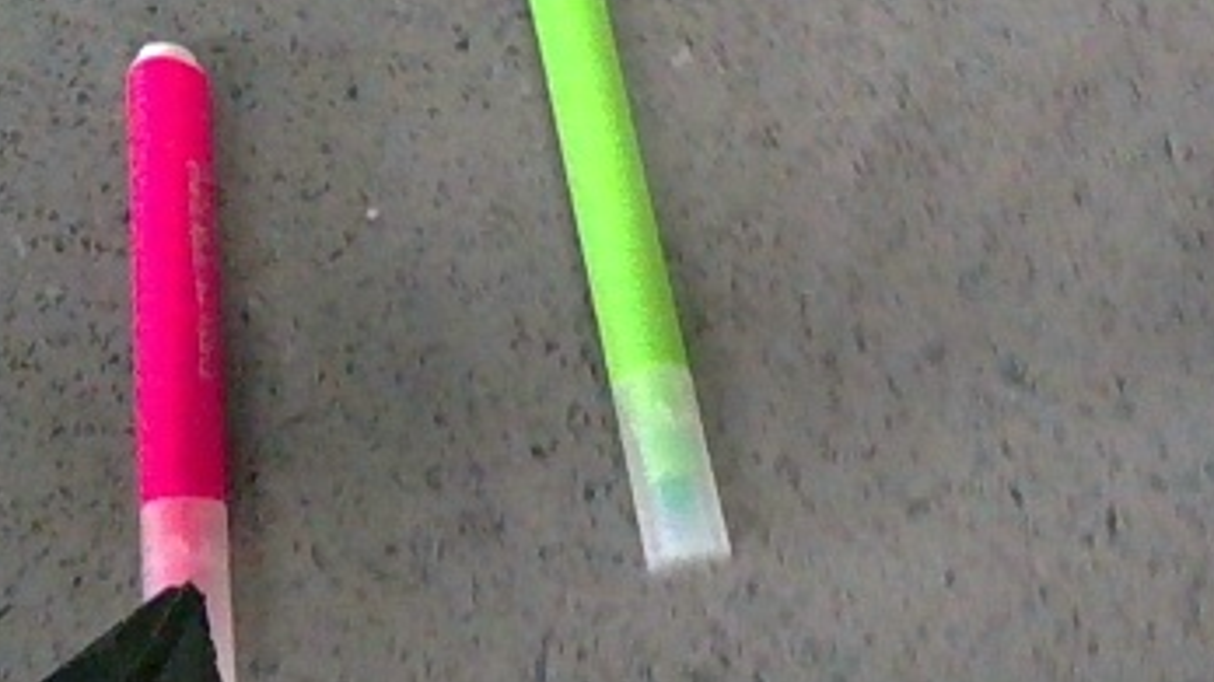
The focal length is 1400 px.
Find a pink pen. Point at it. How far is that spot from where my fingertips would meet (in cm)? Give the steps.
Where the fingertips would meet: pixel (758, 634), depth ≈ 10.0 cm
Pink pen: pixel (176, 306), depth ≈ 25.9 cm
Ahead = object depth − fingertip depth = 25.9 − 10.0 = 15.9 cm
Right of the fingertips ≈ -9.6 cm
Down from the fingertips ≈ -2.5 cm
Straight-line distance = √(ahead² + right² + down²) = √(15.9² + (-9.6)² + (-2.5)²) = 18.7 cm
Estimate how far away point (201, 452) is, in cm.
25.0
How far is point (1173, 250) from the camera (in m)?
0.278
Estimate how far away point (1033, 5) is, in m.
0.300
